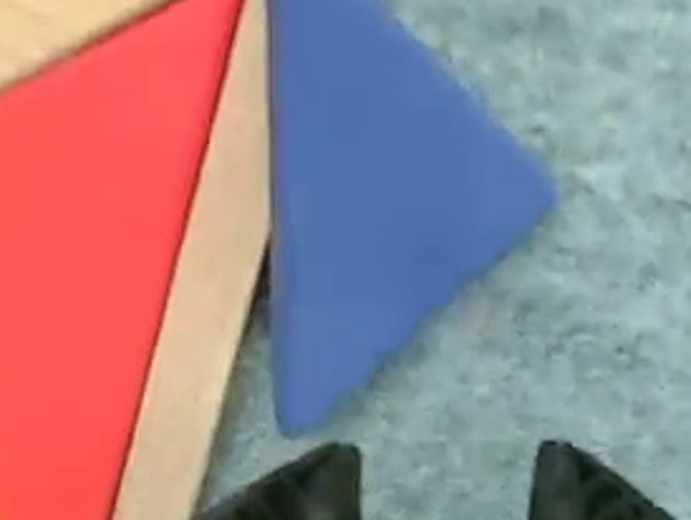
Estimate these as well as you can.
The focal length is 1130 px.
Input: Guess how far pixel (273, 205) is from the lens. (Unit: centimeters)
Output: About 12.9 cm.
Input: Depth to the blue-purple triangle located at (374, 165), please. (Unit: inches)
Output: Looks like 5.0 in.
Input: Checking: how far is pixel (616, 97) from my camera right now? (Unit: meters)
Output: 0.134 m.
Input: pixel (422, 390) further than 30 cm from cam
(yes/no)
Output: no
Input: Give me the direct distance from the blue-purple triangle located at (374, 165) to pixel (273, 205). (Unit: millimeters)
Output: Roughly 12 mm.
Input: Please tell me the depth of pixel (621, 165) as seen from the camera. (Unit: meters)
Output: Estimated at 0.138 m.
